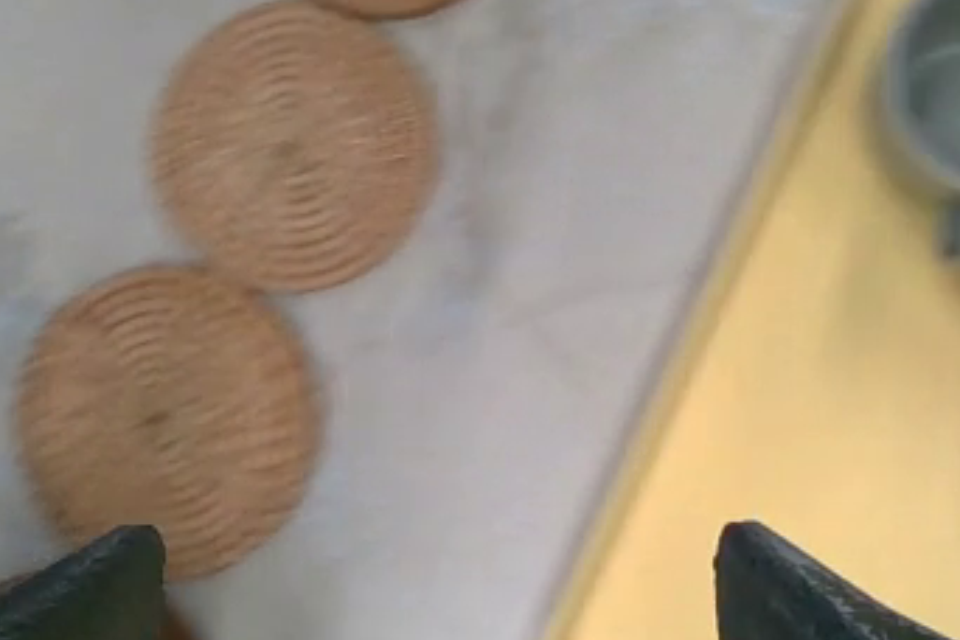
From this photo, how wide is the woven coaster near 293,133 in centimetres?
9.9 centimeters
